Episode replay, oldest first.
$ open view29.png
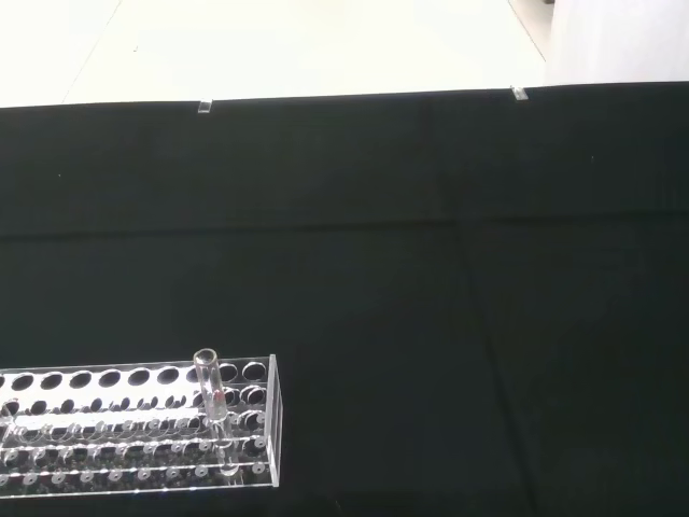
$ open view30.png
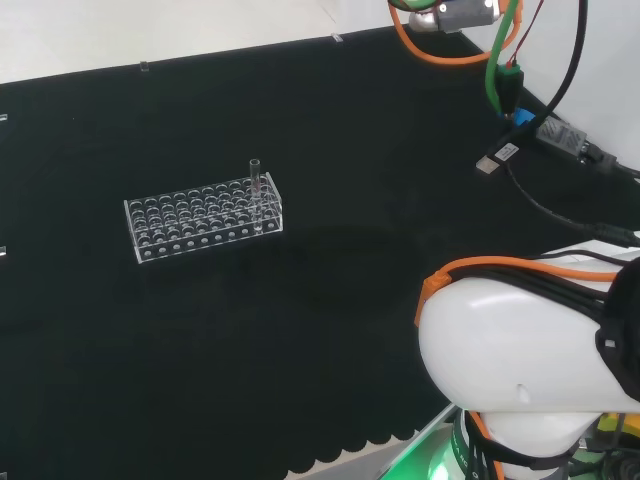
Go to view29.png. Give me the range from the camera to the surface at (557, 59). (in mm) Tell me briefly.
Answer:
It's roughly 1897 mm from the lens.
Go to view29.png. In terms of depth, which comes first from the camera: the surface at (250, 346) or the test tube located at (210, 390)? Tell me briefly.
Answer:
The test tube located at (210, 390) is in front.
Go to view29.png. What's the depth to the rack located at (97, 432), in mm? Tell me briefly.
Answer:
535 mm.
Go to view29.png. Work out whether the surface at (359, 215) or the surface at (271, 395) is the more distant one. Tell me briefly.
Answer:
The surface at (359, 215) is farther.
